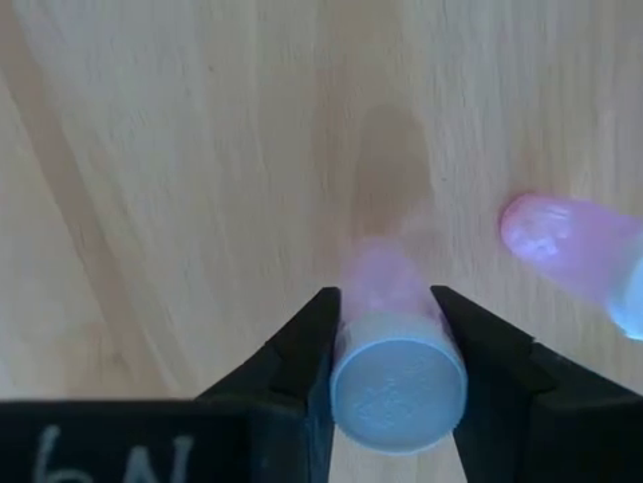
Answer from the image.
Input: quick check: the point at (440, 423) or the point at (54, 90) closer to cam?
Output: It's the point at (440, 423).
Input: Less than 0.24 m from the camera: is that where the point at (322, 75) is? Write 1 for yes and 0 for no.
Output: 1
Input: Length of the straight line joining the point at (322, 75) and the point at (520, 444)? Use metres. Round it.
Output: Estimated: 0.10 m.
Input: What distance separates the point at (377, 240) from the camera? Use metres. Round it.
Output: About 0.14 m from the camera.
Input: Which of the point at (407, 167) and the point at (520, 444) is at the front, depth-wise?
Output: The point at (520, 444) is nearer.
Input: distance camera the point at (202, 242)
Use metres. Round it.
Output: Around 0.14 m.
